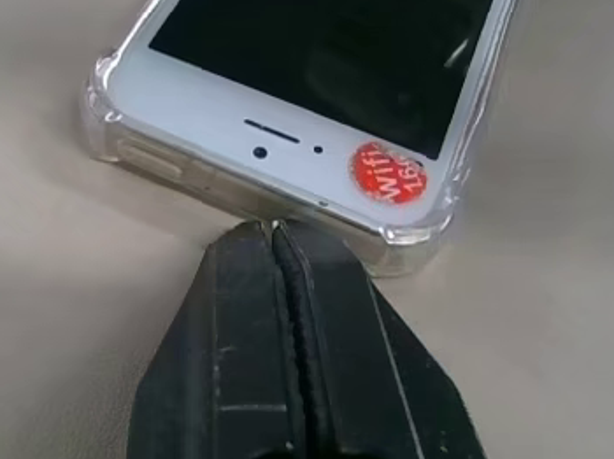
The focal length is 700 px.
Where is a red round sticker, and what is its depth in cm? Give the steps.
Pixel: (388, 172)
Edge pixels: (351, 160), (423, 194)
Span in the image = sqrt((423 - 351)^2 + (194 - 160)^2) = 80 px
Real span ≈ 1.2 cm
Distance from the camera = focal length * real span / span in the image = 700 * 1.2 / 80 = 10.5 cm
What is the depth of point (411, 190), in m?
0.105
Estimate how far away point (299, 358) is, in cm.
6.5
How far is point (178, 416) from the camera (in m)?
0.060
